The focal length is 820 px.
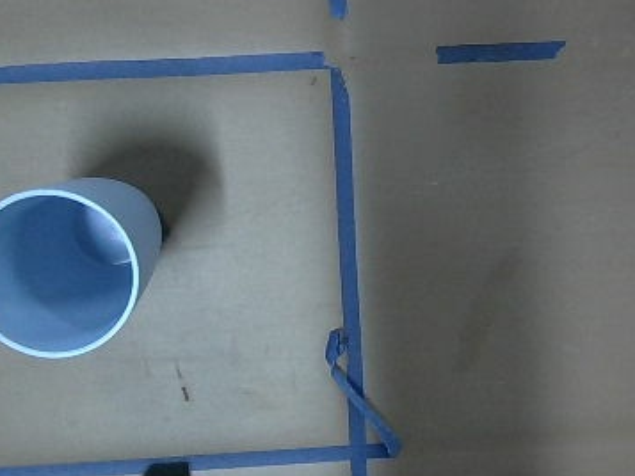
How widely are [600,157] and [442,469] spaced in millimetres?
215

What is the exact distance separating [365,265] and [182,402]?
0.138 m

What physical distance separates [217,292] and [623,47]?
275 mm

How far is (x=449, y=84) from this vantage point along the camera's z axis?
18.10 inches

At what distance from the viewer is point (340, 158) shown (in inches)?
18.61

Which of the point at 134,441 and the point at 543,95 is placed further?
the point at 134,441

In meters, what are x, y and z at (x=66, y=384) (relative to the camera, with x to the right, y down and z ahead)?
(-0.148, 0.086, 0.513)

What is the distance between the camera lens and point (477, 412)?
50.7 centimetres

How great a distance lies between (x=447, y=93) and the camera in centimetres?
46.1

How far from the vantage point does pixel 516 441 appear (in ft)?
1.676

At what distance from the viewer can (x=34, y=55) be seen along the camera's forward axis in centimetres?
46.5

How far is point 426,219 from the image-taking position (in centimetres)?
47.9

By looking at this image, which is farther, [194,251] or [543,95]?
[194,251]

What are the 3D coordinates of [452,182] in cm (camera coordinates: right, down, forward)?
(7.9, -3.2, 47.3)

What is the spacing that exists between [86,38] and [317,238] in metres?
0.172

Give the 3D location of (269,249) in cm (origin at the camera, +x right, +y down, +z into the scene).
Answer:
(-2.8, 0.6, 48.8)

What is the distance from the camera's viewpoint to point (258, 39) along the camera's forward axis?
0.458 meters

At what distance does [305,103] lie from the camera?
466 mm

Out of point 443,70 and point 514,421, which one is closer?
point 443,70

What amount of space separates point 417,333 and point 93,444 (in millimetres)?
206

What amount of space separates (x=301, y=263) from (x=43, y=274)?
0.140 m
